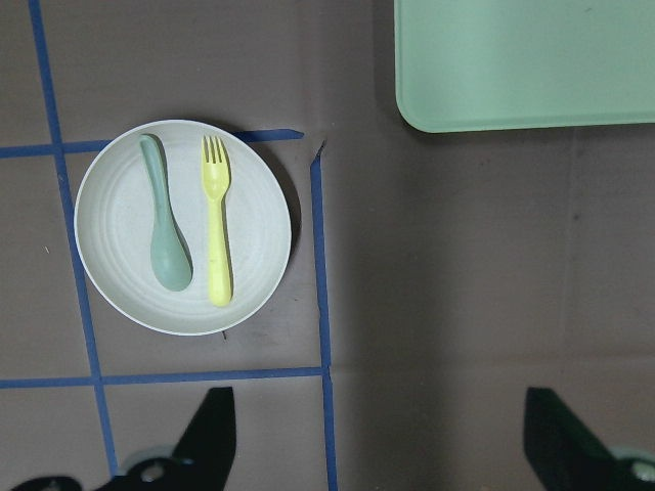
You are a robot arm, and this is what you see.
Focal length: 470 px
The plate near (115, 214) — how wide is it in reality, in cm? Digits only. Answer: 20
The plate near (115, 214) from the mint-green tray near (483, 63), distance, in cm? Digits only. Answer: 37
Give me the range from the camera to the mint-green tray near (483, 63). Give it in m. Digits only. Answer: 0.42
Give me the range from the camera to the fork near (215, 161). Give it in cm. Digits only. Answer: 43
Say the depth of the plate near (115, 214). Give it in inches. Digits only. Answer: 18
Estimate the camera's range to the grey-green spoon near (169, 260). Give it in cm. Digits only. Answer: 45
